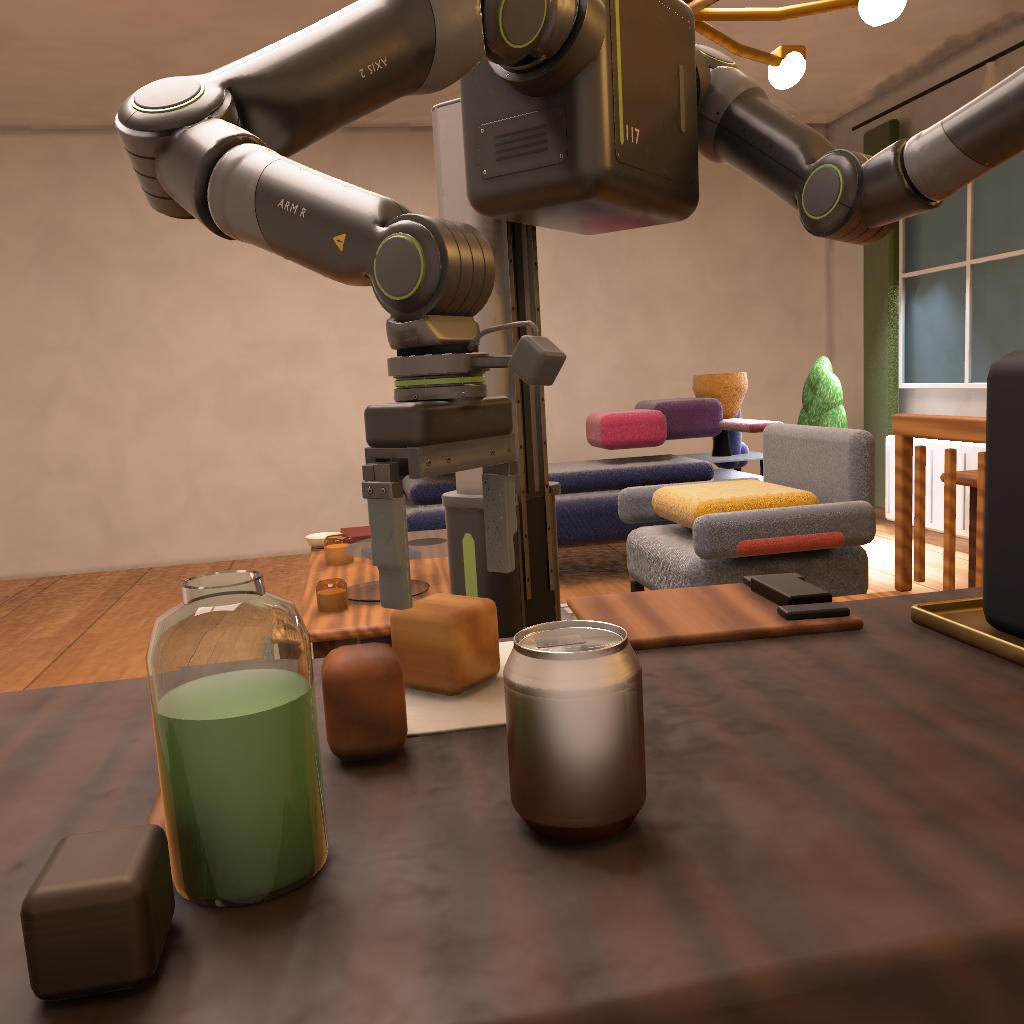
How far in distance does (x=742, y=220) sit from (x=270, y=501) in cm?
374.3

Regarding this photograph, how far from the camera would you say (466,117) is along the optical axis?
1.044m

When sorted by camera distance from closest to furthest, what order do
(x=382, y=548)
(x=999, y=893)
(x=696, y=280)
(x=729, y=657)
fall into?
(x=999, y=893)
(x=382, y=548)
(x=729, y=657)
(x=696, y=280)

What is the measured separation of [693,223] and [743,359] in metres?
1.001

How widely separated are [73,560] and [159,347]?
4.790ft

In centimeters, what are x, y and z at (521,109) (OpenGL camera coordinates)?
(1.0, 44.1, -100.1)

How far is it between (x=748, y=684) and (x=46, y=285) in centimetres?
595.9

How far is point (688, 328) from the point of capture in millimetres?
6347

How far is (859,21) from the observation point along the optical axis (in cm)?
446.2

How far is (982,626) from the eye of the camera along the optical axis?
2.375ft

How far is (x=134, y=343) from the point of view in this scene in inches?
224.27

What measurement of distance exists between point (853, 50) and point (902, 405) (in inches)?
82.91

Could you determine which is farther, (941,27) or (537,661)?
(941,27)

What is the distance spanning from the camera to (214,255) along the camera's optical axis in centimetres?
571.5

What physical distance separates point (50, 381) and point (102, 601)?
1.584 metres

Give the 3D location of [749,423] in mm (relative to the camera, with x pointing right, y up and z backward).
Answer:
(1242, 463, -4770)

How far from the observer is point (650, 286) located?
246.37 inches

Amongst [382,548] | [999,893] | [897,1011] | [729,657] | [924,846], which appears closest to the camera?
[897,1011]

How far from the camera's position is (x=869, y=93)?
5685mm

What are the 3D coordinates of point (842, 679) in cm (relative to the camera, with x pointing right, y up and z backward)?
(23.1, -11.7, -63.7)

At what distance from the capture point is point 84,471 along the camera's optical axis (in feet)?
18.835
